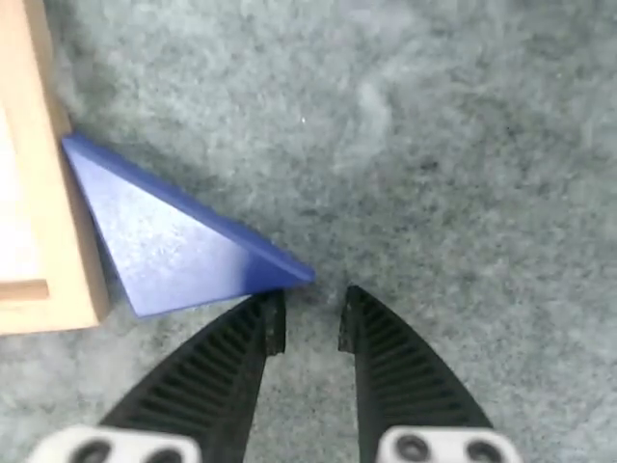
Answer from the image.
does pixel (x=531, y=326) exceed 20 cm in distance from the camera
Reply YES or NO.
NO
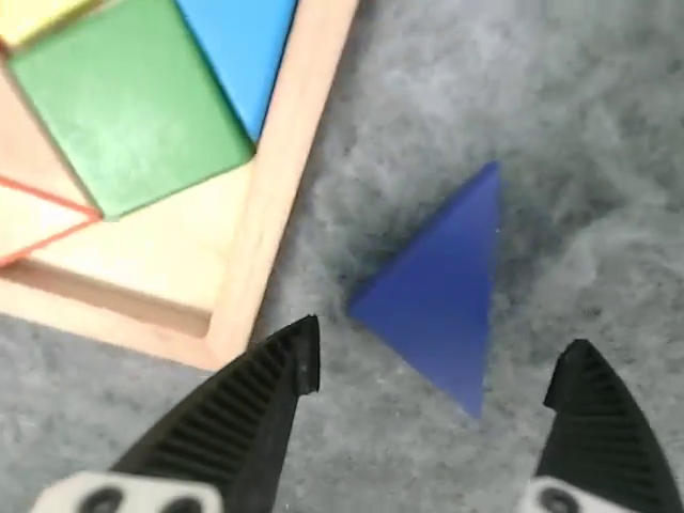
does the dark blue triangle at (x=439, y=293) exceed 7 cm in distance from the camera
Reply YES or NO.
YES
